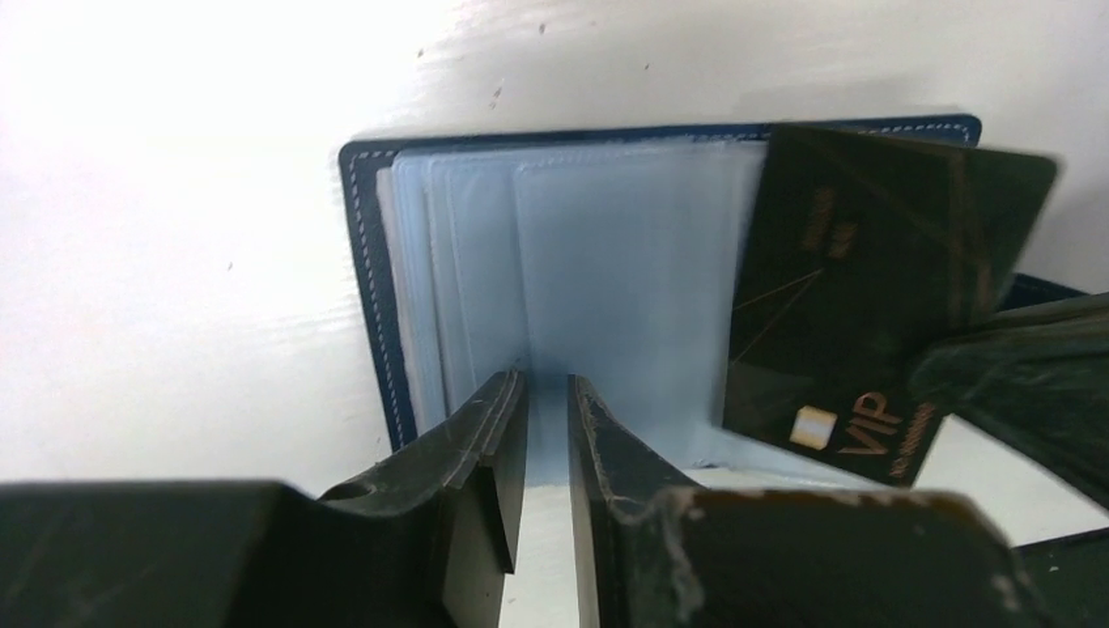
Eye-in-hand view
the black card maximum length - 8.1 cm
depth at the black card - 12.6 cm
